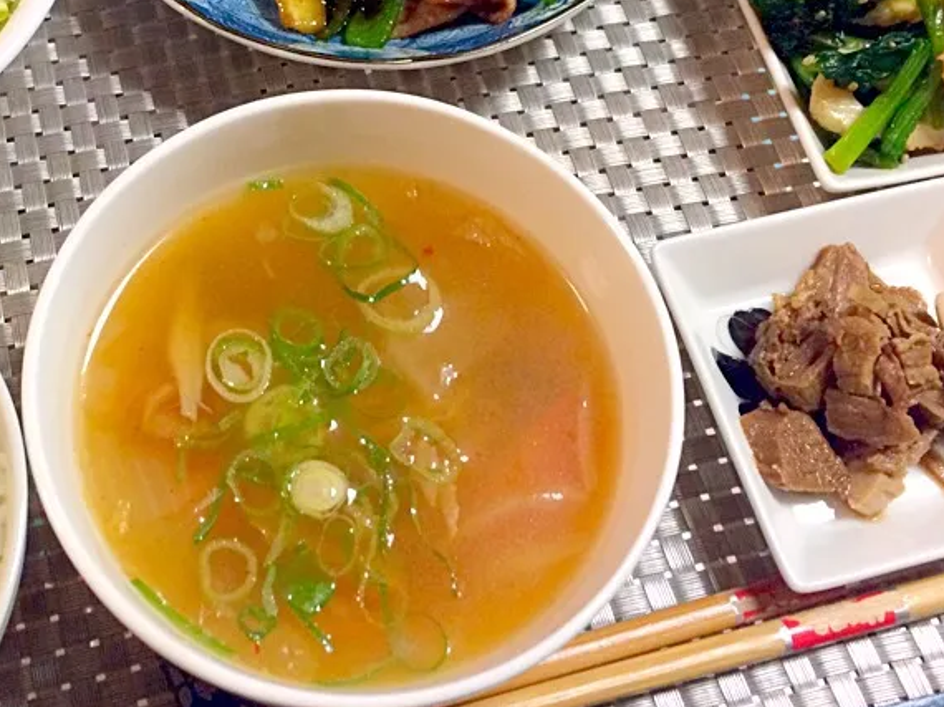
<question>distance from camera to the bowl of soup near (x=350, y=399)? (Unit: meters) Round it.</question>
<answer>approximately 0.29 m</answer>
